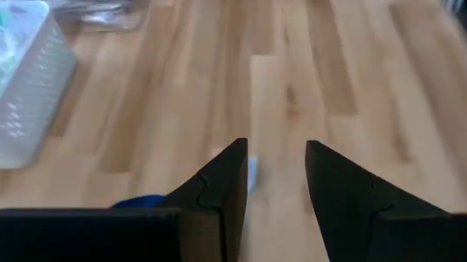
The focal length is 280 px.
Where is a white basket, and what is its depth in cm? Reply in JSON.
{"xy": [9, 133], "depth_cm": 28.0}
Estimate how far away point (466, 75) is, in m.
0.373
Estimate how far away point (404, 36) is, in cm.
41.7
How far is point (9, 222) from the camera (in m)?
0.034
